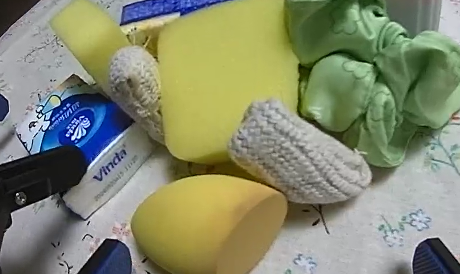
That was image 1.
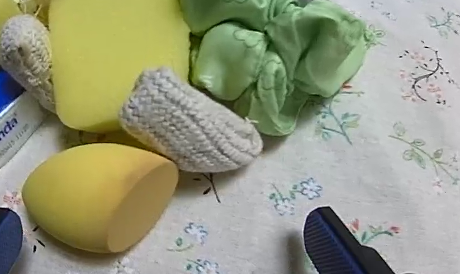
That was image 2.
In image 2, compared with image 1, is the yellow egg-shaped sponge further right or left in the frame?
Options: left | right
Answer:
left
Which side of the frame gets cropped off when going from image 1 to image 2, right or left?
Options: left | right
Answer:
left
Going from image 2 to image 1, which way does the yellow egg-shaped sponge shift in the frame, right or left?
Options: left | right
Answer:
right
